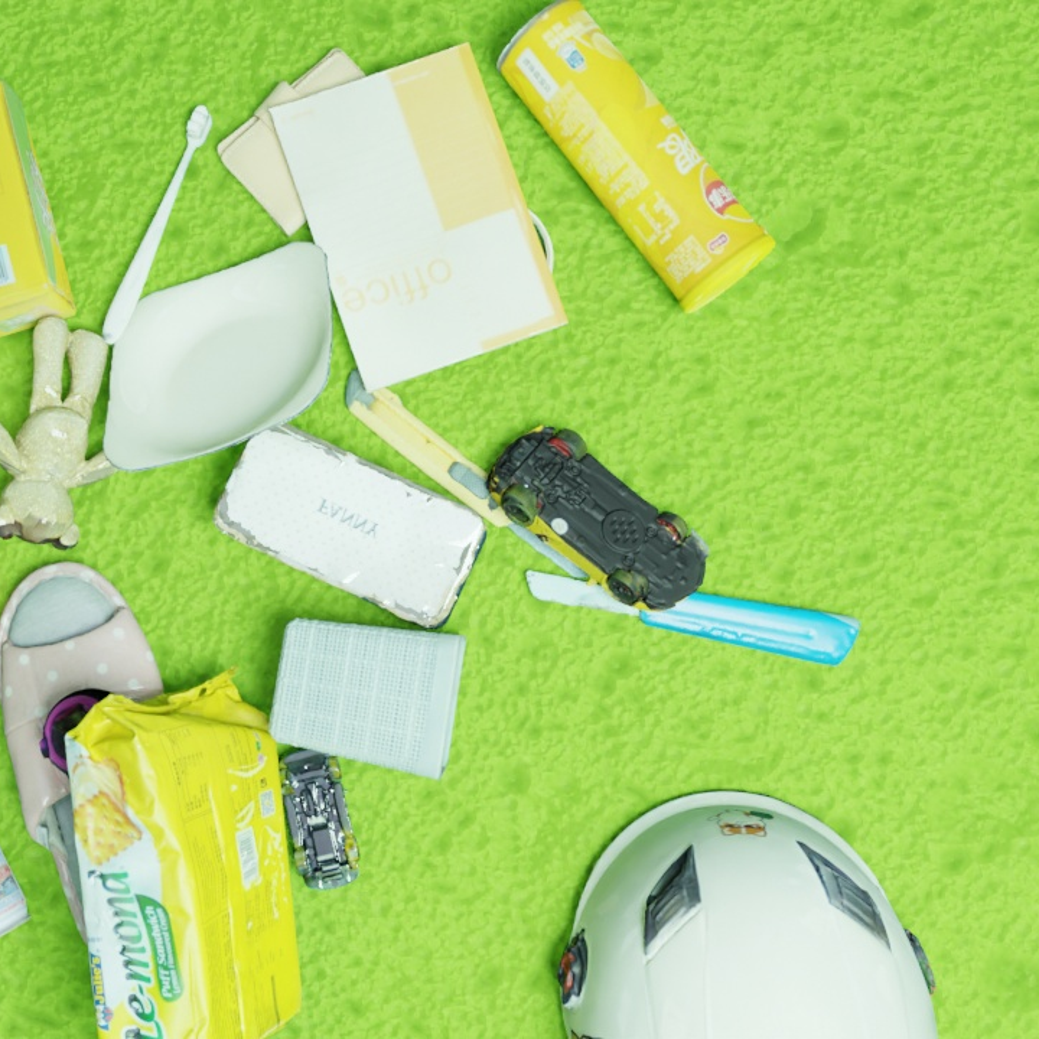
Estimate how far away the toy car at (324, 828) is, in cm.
86.8
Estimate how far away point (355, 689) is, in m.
0.804
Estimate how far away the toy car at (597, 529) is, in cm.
86.6
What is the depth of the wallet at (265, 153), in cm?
91.5
